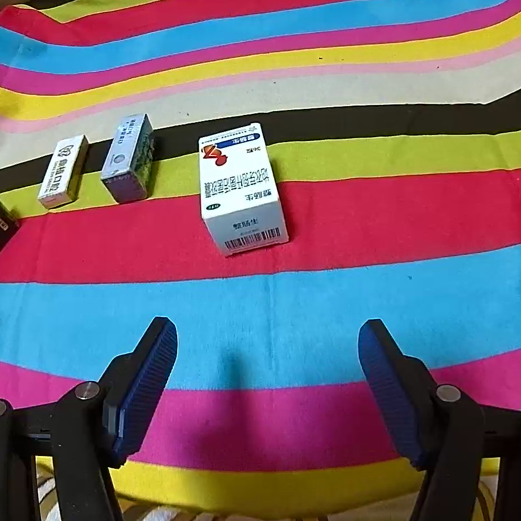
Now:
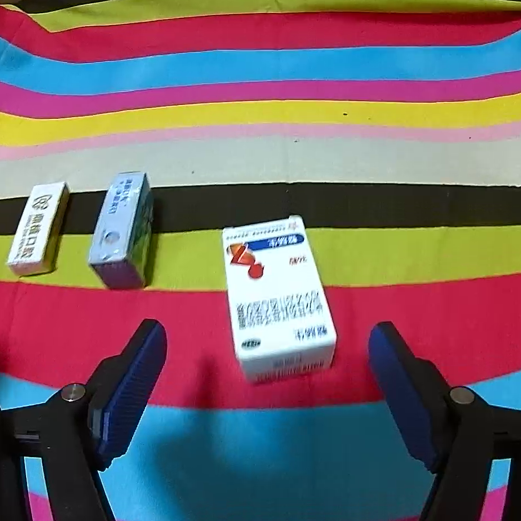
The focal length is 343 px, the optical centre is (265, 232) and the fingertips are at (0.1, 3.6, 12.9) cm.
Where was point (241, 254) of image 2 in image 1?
[211, 151]
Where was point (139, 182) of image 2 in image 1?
[141, 120]
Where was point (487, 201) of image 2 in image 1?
[450, 116]
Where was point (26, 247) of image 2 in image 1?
[53, 183]
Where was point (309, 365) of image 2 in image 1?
[266, 231]
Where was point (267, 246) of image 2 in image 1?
[232, 143]
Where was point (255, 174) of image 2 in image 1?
[238, 110]
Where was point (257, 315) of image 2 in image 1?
[219, 187]
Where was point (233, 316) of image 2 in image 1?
[202, 191]
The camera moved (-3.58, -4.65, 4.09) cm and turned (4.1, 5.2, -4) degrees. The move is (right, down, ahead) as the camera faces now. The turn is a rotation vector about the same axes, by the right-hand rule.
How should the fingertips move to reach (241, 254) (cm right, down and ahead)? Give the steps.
Match in image 1: (211, 151)
Lens distortion: small
Corrected for the turn = (211, 151) rotated by (-4.1, -5.2, 4) degrees = (185, 171)
Parallax in y = 171 − 254 = -83 px
Pixels from centre = 171 − 232 = -61 px
Depth = (focal length × move down − pixels from centre × move ahead) / parallax = (343 × (-4.65) − (-61) × 4.09) / (-83) = (-1594.95 − (-249.49)) / (-83) = -1345.46 / (-83) = 16.2 cm
Right of the camera = (x − centre x) × depth / focal length = (241 − 265) × 16.2 / 343 = -1.1 cm
Down from the camera = (y − centre y) × depth / focal length = (254 − 232) × 16.2 / 343 = 1.0 cm
Offset = (right, down, depth) − fingertips = (-1.1, 1.0, 16.2) − (0.1, 3.6, 12.9) = (-1.2, -2.6, 3.3) cm
Would closing now pinch that exact spot? no
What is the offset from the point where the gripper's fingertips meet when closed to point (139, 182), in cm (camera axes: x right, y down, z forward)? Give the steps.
Match in image 1: (141, 120)
Lens distortion: too large to triangulate
Depth ≈ 20.0 cm
Right of the camera ≈ -7.8 cm
Down from the camera ≈ -3.1 cm
Offset = (right, down, depth) − fingertips = (-7.8, -3.1, 20.0) − (0.1, 3.6, 12.9) = (-7.9, -6.7, 7.1) cm
Would closing now pinch that exact spot? no
